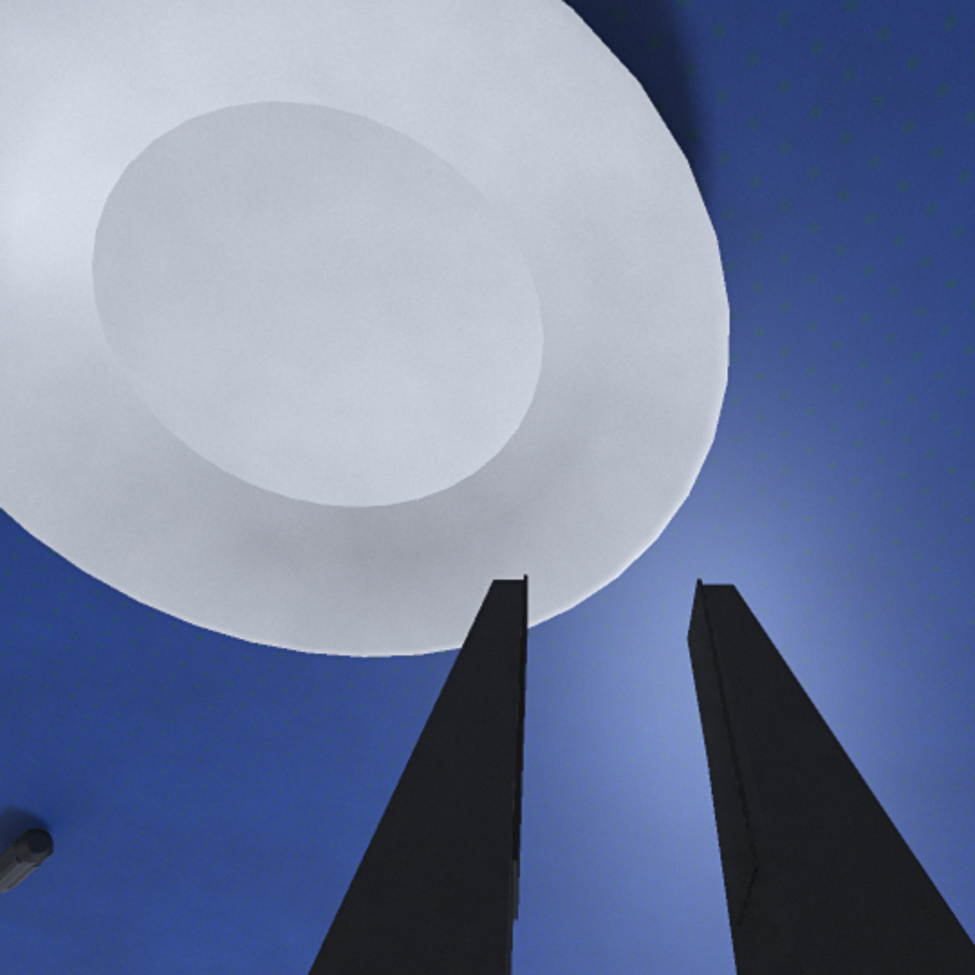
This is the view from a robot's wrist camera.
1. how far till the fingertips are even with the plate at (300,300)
The remaining forward travel before the fingers are even with the plate at (300,300) is 101 mm.
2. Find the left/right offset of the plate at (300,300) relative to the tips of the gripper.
Laterally, the plate at (300,300) lies away from the gripper tips by 68 mm left.
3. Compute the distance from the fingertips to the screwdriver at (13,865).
Distance from the claw tips to the screwdriver at (13,865) is estimated at 365 mm.
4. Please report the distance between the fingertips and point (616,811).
The distance from the fingertips to point (616,811) is 250 mm.
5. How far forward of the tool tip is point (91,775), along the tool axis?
Looking down the gripper's axis, the fingertips are behind point (91,775) by 117 mm.
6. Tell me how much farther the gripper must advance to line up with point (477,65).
In the gripper's forward direction, the gap from the tips to point (477,65) measures 87 mm.
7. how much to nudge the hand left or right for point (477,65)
Lining my fingers up with point (477,65) takes a sideways move of 23 mm left.
